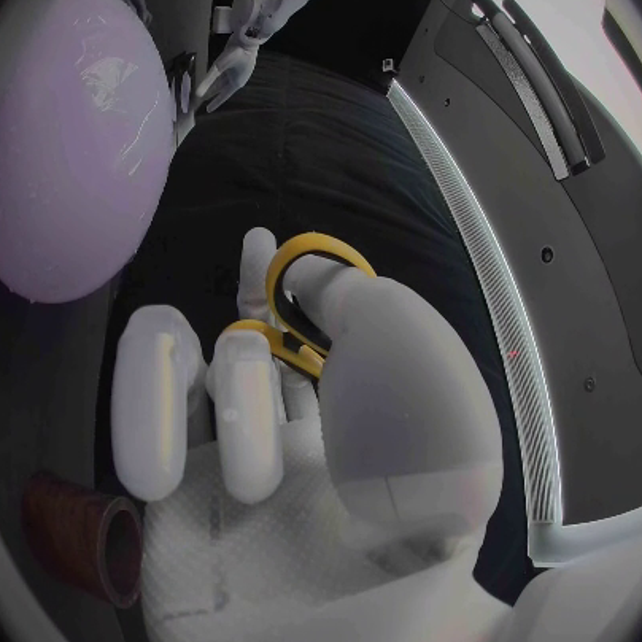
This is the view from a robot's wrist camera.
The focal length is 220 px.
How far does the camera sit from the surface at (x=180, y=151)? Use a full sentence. Seen from the camera, the surface at (x=180, y=151) lies at a depth of 0.77 metres.
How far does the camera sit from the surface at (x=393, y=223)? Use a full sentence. Seen from the camera, the surface at (x=393, y=223) lies at a depth of 1.07 metres.
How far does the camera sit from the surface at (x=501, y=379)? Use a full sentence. Seen from the camera, the surface at (x=501, y=379) lies at a depth of 0.96 metres.
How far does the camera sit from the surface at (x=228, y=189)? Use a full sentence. Seen from the camera, the surface at (x=228, y=189) lies at a depth of 0.78 metres.
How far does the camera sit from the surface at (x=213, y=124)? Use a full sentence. Seen from the camera, the surface at (x=213, y=124) lies at a depth of 0.90 metres.
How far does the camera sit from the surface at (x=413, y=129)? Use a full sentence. Seen from the camera, the surface at (x=413, y=129) lies at a depth of 1.65 metres.
